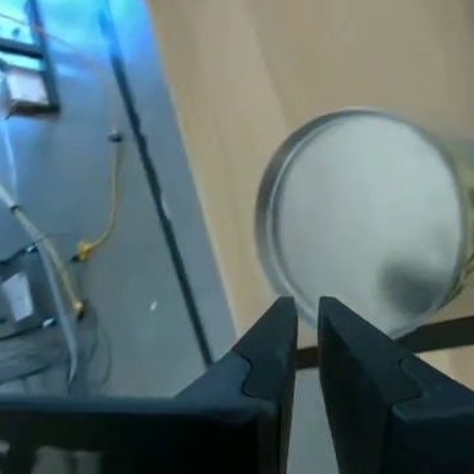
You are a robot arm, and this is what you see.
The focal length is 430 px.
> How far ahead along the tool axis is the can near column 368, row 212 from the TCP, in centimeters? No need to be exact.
About 2 centimeters along the axis.
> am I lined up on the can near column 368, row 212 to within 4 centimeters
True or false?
True.
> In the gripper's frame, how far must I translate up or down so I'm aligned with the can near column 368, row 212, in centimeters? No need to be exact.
Go 2 centimeters up.
